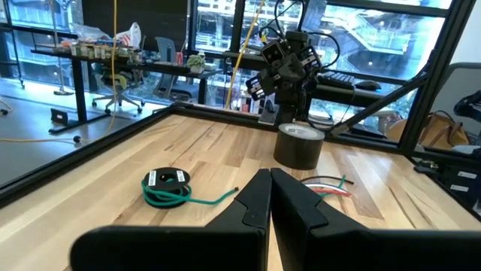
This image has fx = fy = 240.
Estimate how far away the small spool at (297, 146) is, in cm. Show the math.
Actual size: about 9.7 cm
Endpoints: (276, 142), (319, 151)
Apparent size = sqrt((319 - 276)^2 + (151 - 142)^2) = 44 px
Depth = focal length * actual size / apparent size = 240 * 9.7 / 44 = 52.9 cm
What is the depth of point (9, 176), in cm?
174.2
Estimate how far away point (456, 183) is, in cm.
70.8
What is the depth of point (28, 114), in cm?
289.0
